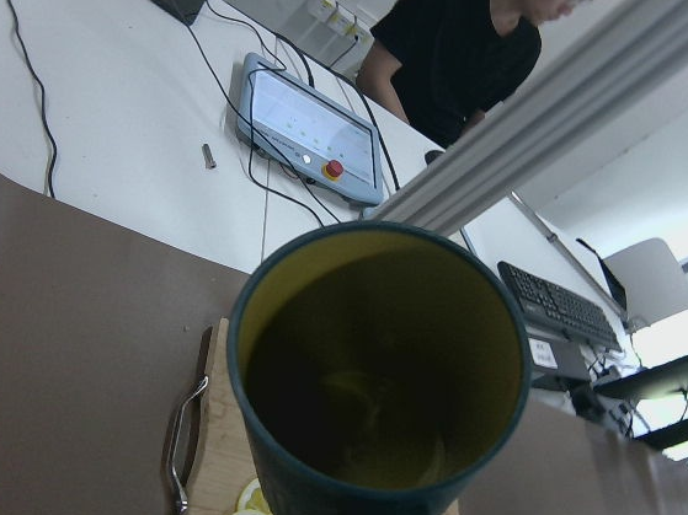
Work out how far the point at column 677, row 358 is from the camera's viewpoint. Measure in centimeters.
It's 91 cm away.

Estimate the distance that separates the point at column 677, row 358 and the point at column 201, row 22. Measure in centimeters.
About 98 cm, straight-line.

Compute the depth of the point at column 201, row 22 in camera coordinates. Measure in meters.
About 1.01 m.

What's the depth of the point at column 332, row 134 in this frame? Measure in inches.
That's 41 in.

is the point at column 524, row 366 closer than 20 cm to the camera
Yes.

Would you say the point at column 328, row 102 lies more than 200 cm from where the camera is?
No.

